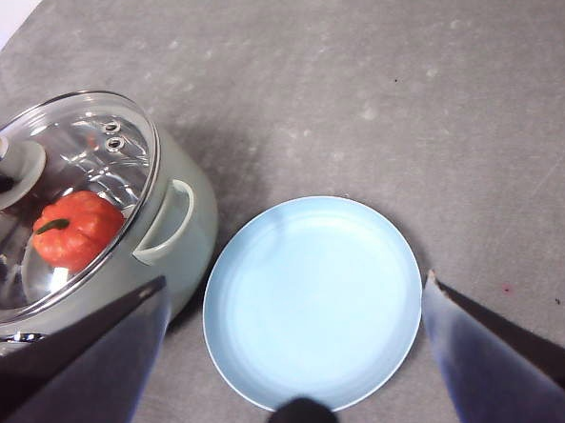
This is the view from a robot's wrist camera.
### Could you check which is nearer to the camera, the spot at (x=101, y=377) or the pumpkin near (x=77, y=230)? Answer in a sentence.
In the comparison between the spot at (x=101, y=377) and the pumpkin near (x=77, y=230), the closer to the camera is the spot at (x=101, y=377).

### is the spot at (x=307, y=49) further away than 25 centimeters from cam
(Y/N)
Y

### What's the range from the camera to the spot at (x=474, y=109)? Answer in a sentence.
From the lens, the spot at (x=474, y=109) is about 44.8 centimeters away.

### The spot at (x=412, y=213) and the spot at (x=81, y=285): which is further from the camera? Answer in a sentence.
Of the pair the spot at (x=412, y=213) and the spot at (x=81, y=285), the one farther out is the spot at (x=412, y=213).

